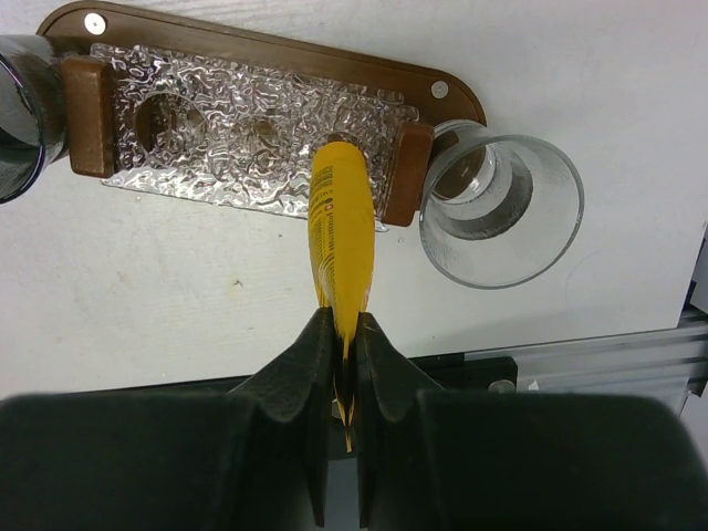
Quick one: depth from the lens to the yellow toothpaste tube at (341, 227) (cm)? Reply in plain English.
The yellow toothpaste tube at (341, 227) has a depth from the camera of 17.1 cm.
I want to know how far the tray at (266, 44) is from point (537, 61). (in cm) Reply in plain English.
Point (537, 61) lies at a distance from the tray at (266, 44) of about 19.1 cm.
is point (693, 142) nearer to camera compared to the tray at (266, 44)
No
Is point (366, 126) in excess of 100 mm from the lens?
Yes
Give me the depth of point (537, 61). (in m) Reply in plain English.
Along the camera's viewing axis, point (537, 61) is 0.311 m out.
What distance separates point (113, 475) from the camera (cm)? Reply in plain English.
Measured from the camera, point (113, 475) is 2.9 cm away.
